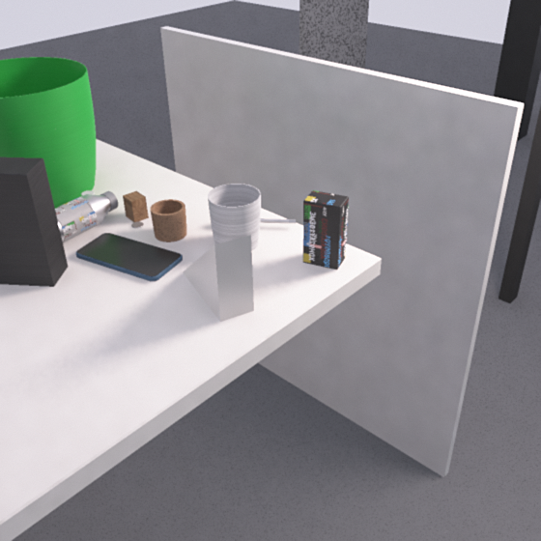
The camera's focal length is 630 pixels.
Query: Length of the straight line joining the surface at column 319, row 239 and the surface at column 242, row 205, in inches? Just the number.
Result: 5.7
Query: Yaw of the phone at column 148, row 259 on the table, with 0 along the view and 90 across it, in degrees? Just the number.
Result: 61
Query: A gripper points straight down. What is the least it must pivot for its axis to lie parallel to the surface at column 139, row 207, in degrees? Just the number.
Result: 0
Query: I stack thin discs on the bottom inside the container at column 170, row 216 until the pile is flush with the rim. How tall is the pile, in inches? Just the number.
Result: 1.6
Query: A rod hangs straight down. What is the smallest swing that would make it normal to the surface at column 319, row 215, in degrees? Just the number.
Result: 90
